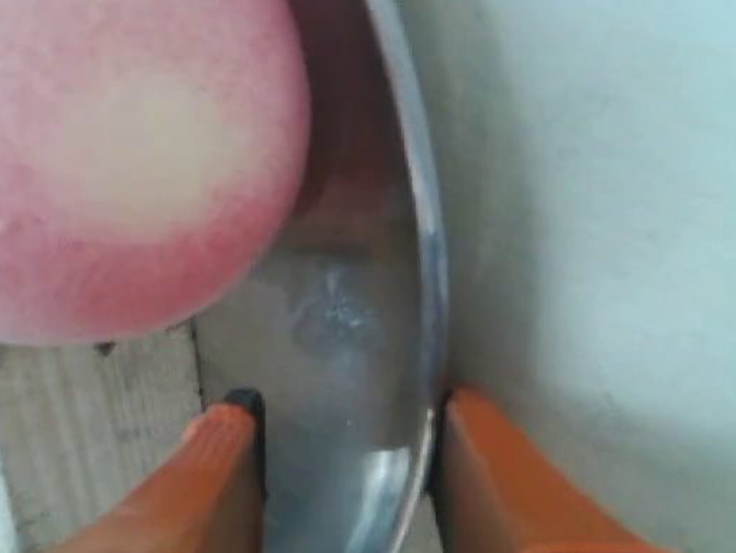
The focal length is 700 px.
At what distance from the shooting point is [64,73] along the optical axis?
0.086 m

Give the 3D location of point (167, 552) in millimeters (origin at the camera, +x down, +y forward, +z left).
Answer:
(27, 71, 20)

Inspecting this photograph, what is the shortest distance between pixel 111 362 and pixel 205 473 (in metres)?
0.055

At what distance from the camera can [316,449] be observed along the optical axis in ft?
0.460

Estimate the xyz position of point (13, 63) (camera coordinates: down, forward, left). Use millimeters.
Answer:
(-26, 84, 43)

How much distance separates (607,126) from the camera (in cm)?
10.8

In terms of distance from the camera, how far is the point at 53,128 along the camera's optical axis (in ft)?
0.286

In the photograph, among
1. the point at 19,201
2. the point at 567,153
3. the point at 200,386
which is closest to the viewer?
the point at 19,201

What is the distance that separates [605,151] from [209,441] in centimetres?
7.3

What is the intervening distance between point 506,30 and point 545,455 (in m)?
0.073

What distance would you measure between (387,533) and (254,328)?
4.7cm

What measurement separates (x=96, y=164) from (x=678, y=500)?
103 mm

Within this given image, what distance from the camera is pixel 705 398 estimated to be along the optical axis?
0.365ft

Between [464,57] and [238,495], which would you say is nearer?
[238,495]

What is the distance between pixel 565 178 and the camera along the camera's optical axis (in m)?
0.113

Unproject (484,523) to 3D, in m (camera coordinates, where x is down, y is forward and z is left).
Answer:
(0.031, 0.090, -0.015)

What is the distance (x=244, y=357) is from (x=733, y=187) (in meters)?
0.094

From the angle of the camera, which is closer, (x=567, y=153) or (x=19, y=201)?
(x=19, y=201)

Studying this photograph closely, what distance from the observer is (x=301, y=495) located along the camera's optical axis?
145mm

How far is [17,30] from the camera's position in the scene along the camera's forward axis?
0.083m

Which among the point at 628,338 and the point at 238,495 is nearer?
the point at 238,495

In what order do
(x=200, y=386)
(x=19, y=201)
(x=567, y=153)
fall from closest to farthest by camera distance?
1. (x=19, y=201)
2. (x=567, y=153)
3. (x=200, y=386)

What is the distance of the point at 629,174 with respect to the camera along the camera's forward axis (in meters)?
0.108
